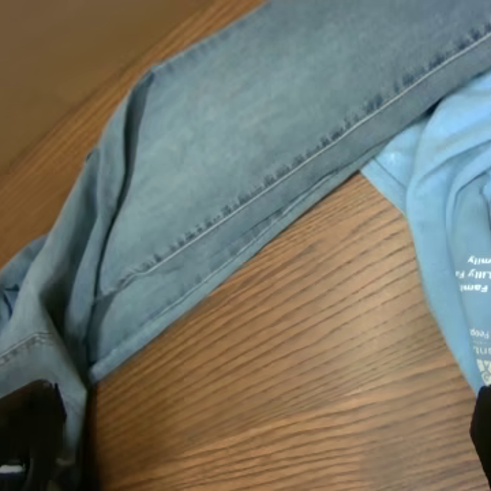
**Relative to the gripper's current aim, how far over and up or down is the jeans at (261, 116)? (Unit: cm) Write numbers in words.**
left: one centimetre; up: one centimetre

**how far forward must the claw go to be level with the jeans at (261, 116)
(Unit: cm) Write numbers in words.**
thirty-three centimetres

